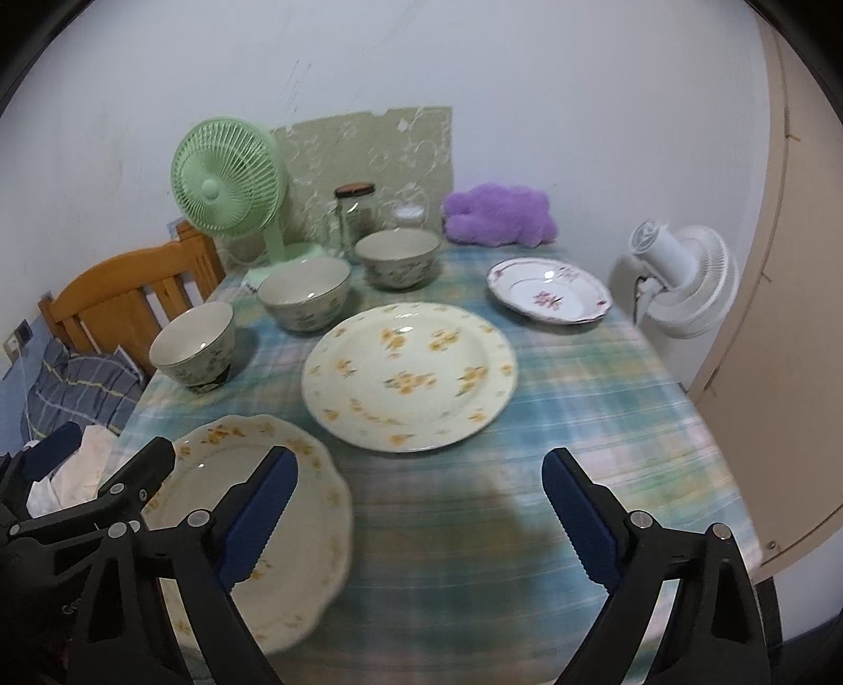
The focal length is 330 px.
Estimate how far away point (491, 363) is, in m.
0.304
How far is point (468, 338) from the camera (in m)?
0.347
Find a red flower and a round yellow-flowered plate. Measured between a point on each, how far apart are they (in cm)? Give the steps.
Red flower: at (548, 301), depth ~ 42.9 cm
Round yellow-flowered plate: at (411, 374), depth ~ 33.7 cm
Offset in the image plane ~ 21.4 cm
Depth offset = 42.9 - 33.7 = 9.2 cm
Distance = sqrt(offset in the image plane**2 + depth offset**2) = sqrt(21.4**2 + 9.2**2) = 23.3 cm
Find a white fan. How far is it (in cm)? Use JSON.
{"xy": [680, 274], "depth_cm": 51.6}
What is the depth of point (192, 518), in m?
0.061
